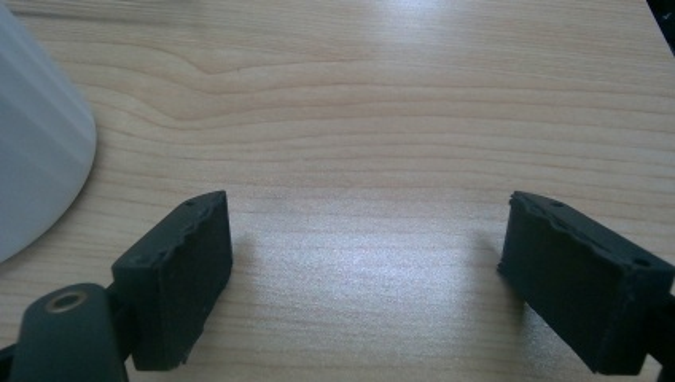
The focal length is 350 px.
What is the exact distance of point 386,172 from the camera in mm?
120

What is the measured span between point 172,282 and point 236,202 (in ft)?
0.174

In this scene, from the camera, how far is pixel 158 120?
0.131 meters

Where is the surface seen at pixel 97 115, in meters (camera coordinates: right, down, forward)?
(-0.092, -0.029, 0.132)

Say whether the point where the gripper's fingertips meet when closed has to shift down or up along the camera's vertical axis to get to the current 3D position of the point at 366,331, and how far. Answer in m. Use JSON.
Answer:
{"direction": "down", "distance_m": 0.033}

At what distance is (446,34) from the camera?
0.504 feet

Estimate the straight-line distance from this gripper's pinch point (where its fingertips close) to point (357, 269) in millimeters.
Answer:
19

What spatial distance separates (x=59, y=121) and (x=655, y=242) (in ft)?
0.612

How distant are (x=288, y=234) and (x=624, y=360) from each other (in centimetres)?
8.4

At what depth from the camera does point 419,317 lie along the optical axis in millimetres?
98

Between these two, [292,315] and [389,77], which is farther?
[389,77]

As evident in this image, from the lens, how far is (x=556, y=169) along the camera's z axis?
12.1 centimetres

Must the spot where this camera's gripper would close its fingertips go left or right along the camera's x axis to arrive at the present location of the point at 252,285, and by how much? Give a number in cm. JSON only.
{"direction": "left", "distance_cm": 3.4}

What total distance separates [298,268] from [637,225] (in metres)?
0.110

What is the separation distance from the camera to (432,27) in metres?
0.156

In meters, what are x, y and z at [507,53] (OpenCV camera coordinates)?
(0.073, -0.059, 0.148)

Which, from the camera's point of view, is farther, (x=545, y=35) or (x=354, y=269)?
(x=545, y=35)

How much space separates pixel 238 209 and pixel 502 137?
0.098 meters

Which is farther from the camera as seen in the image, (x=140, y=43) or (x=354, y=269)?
(x=140, y=43)

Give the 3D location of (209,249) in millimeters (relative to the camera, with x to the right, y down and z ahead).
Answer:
(-28, 13, 77)

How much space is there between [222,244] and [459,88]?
0.357 ft

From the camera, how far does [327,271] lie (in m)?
0.104

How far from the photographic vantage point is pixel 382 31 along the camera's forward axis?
0.508ft

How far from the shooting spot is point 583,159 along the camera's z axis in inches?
4.84

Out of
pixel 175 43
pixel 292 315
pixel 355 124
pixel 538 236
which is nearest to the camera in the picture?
pixel 538 236

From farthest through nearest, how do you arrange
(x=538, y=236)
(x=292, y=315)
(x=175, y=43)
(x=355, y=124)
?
(x=175, y=43) → (x=355, y=124) → (x=292, y=315) → (x=538, y=236)

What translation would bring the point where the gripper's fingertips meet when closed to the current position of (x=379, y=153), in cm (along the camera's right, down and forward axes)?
(0.6, -2.0, 1.1)
